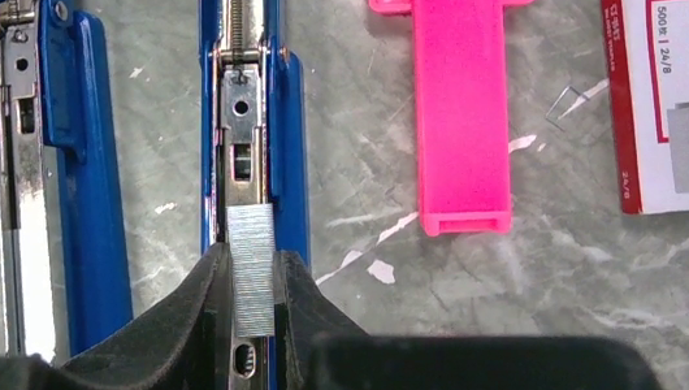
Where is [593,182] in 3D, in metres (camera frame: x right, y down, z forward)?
(0.076, -0.004, 0.184)

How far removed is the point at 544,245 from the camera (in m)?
0.183

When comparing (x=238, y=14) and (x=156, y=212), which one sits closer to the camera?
(x=238, y=14)

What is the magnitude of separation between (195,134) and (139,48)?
1.40 inches

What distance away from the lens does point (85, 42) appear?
6.93 inches

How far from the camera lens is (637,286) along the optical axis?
183 mm

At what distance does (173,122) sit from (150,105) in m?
0.010

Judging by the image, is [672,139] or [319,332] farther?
[672,139]

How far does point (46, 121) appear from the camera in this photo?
158 mm

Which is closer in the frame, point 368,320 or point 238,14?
point 238,14

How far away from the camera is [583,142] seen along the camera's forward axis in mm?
184

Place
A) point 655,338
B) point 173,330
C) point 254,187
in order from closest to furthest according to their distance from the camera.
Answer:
point 173,330, point 254,187, point 655,338

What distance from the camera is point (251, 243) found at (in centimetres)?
14.7

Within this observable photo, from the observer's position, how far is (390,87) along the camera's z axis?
0.184 metres

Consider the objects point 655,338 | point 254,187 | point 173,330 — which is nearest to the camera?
point 173,330

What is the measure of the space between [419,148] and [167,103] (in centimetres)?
8.4

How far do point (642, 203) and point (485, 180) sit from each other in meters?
0.046

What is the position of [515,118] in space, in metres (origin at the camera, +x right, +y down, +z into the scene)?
(0.053, -0.024, 0.184)

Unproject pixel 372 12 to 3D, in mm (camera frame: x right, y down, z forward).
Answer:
(8, -59, 184)

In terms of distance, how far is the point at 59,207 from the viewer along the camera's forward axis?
0.160 m

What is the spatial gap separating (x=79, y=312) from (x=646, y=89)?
7.17 inches

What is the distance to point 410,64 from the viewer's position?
7.25 inches

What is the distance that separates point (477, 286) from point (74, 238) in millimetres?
127
